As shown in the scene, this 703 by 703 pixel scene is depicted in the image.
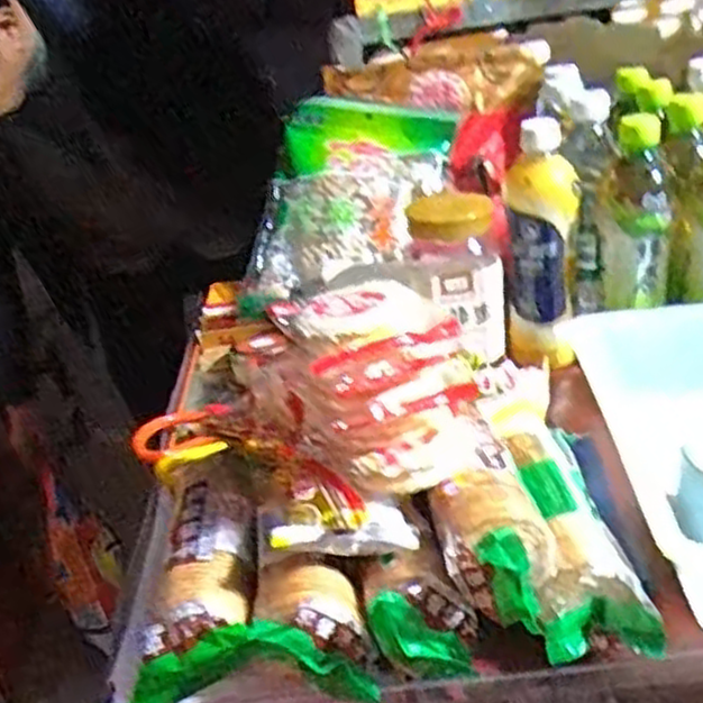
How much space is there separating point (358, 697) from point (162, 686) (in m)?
0.11

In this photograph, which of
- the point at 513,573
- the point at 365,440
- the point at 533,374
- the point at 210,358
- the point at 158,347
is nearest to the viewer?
the point at 513,573

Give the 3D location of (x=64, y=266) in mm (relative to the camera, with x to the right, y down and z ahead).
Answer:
(-352, -104, 1062)

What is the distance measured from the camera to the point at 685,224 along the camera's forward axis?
0.77 m

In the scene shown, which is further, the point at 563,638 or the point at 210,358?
the point at 210,358

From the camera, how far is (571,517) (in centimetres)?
52.1

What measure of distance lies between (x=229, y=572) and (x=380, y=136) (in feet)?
2.02

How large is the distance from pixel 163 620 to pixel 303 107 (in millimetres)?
668

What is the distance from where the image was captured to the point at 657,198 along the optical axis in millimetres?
728

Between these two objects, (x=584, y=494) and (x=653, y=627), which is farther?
(x=584, y=494)

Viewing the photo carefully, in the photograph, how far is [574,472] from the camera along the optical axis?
0.57 meters

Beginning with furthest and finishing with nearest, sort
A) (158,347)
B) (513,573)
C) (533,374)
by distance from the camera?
(158,347)
(533,374)
(513,573)

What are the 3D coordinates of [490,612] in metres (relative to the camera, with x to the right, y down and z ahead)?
(0.077, 0.145, 0.482)

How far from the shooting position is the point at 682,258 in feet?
2.53

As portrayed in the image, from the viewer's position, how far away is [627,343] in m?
0.79

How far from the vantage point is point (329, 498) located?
50.6 centimetres

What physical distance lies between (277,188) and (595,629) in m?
0.62

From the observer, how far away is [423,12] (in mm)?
990

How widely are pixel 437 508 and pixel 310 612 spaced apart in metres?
0.09

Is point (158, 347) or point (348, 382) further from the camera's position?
point (158, 347)

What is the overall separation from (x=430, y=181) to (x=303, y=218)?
0.14m

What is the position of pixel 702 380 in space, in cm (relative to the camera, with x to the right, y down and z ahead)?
(31.4, 2.6, 78.4)

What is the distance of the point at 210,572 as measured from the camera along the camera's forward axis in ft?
1.71
